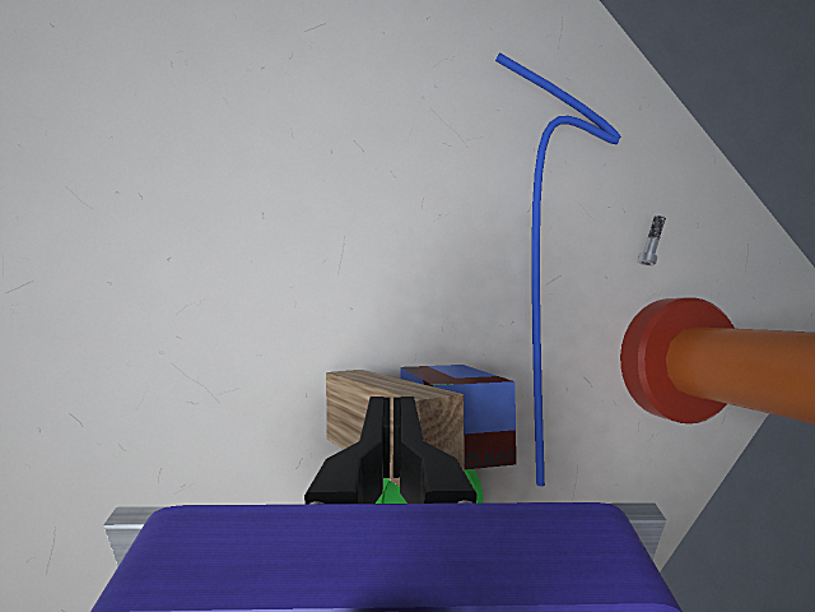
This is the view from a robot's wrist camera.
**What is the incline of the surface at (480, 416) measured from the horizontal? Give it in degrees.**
0

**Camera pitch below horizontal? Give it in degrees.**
77

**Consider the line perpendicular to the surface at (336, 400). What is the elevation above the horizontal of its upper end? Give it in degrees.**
19

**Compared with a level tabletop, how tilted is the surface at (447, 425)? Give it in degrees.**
19

